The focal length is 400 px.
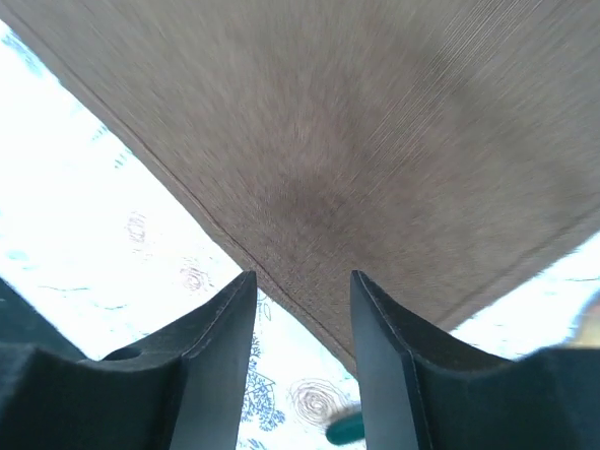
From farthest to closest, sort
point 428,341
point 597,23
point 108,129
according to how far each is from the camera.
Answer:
point 108,129
point 597,23
point 428,341

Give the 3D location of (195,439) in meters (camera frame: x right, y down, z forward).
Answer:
(-0.019, 0.039, 0.071)

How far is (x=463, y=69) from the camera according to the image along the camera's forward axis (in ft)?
0.524

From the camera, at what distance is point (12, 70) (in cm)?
23.2

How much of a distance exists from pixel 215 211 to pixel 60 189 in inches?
4.27

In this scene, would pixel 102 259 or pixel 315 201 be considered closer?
pixel 315 201

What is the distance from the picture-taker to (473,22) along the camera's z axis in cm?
15.4

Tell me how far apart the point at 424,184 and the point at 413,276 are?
4.5 cm

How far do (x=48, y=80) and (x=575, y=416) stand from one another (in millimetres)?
273

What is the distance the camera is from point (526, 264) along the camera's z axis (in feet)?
0.566

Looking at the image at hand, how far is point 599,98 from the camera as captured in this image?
0.148 m

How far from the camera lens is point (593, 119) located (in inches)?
5.92

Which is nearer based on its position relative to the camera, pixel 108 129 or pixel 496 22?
pixel 496 22

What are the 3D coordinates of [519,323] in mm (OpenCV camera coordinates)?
(101, 45, 181)

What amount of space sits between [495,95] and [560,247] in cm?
7.0

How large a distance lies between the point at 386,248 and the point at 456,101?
7.2 centimetres

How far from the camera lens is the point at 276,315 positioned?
222 millimetres

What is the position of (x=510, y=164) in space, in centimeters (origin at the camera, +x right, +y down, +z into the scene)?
(8.8, -2.5, 16.4)

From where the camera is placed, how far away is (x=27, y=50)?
22.5 centimetres

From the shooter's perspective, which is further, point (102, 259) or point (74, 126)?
point (102, 259)

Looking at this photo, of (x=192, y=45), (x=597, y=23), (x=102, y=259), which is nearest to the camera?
(x=597, y=23)

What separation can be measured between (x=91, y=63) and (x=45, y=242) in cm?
12.4

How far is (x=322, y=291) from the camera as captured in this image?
208 mm
